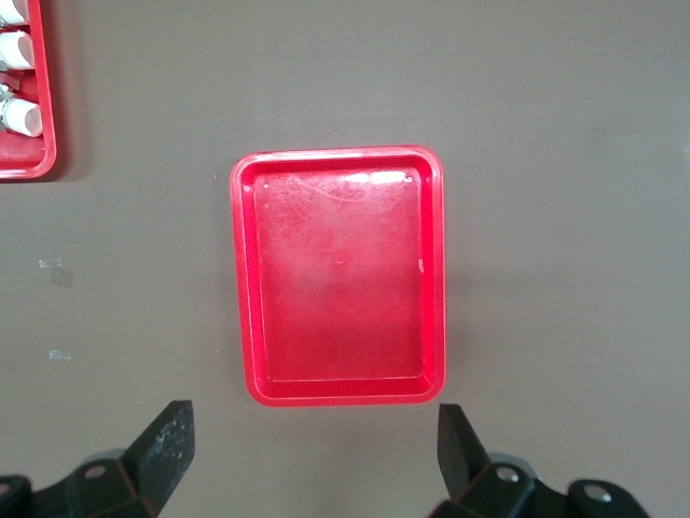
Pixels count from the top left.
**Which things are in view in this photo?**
Red trays, white cylindrical objects, bits of tape, black gripper fingers

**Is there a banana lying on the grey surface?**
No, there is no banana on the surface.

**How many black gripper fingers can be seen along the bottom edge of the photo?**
There are two black gripper fingers.

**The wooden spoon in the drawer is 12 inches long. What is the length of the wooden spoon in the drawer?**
The wooden spoon is 12 inches long.

**Camera-to-point (322, 245) range (cm)? Leave out the unit.**
56.0

**How far away does the red tray located at (340, 281) sit from the point where this was shot (cm)? Leave out the unit.**
56.5

